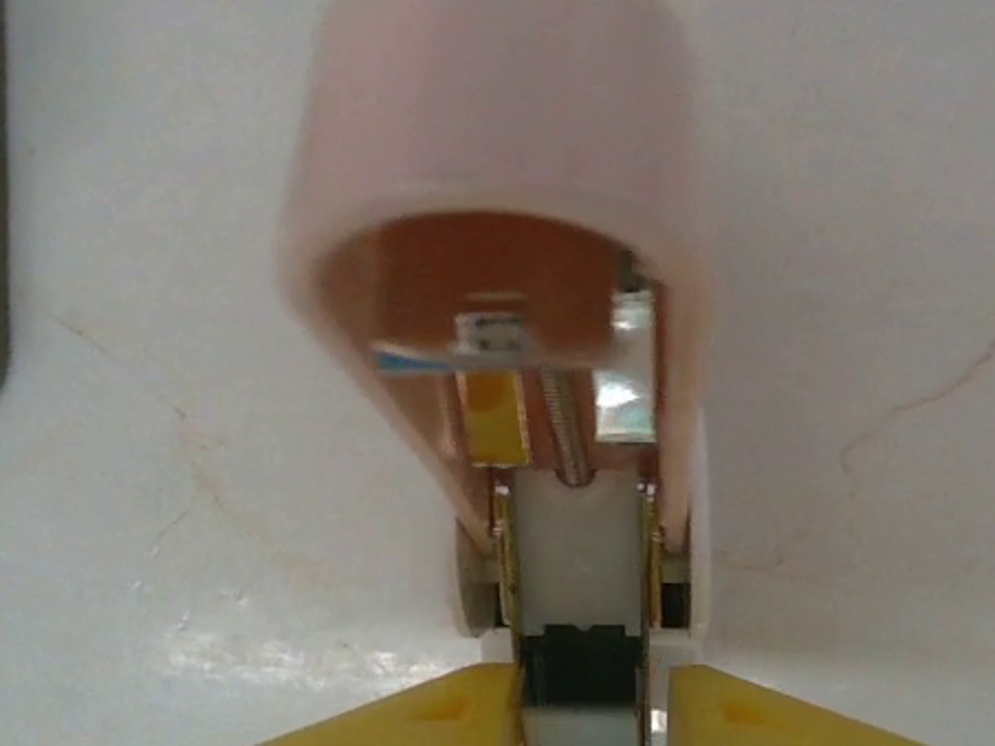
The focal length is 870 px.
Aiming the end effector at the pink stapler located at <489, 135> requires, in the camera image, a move up.
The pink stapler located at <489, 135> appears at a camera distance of 42 mm.
